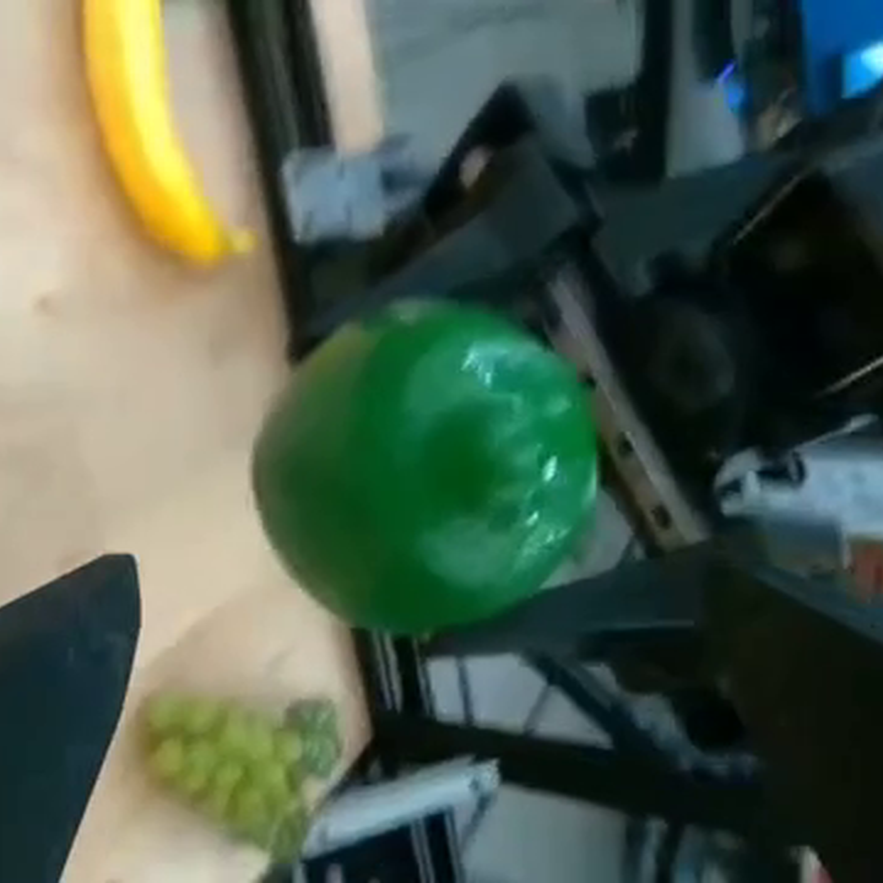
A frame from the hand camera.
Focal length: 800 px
the banana at (141, 99) offset from gripper (L/R):
4.5 inches to the left.
gripper advance to level with the banana at (141, 99):
13.1 inches.
